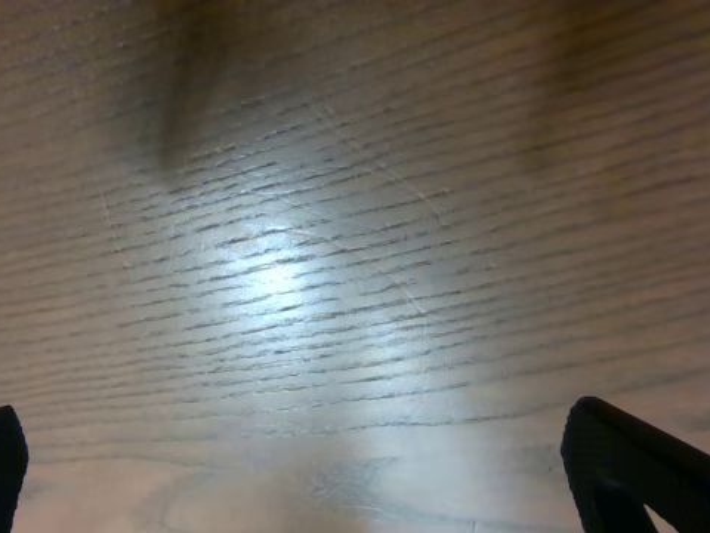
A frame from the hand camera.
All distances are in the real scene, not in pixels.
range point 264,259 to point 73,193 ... 6.0cm
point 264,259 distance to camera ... 14.2cm
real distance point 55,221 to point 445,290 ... 12.0cm
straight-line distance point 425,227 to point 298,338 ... 5.5cm
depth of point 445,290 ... 14.6cm
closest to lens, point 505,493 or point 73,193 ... point 73,193
